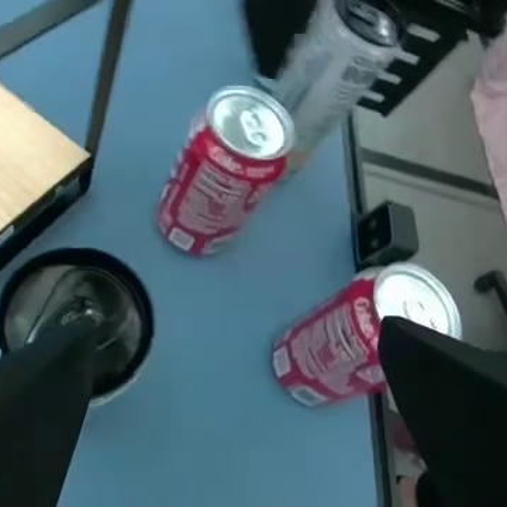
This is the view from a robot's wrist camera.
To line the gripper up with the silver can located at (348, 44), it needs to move three inches to the right.
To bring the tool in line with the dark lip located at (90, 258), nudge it left.
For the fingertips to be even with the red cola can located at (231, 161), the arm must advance seven inches.
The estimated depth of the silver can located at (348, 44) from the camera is eleven inches.
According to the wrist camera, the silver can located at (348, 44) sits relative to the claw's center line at three inches up.
